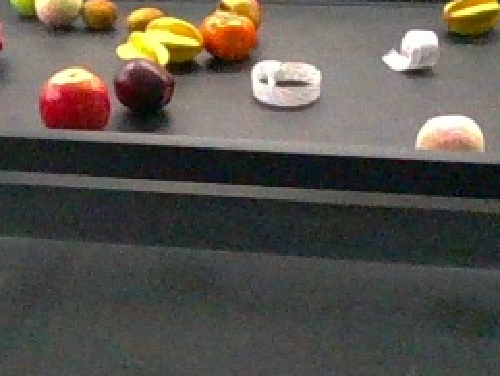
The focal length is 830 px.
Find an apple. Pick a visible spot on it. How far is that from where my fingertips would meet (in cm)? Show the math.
Where the fingertips would meet: pixel (256, 360), depth ~ 10.0 cm
Apple: pixel (73, 100), depth ~ 106.9 cm
Ahead = object depth - fingertip depth = 106.9 - 10.0 = 96.9 cm
Right of the fingertips ~ -16.0 cm
Down from the fingertips ~ -11.7 cm
Total distance = sqrt(ahead**2 + right**2 + down**2) = sqrt(96.9**2 + (-16.0)**2 + (-11.7)**2) = 98.9 cm
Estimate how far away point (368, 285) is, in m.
0.80
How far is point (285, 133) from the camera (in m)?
1.07
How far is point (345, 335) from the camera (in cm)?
74.7
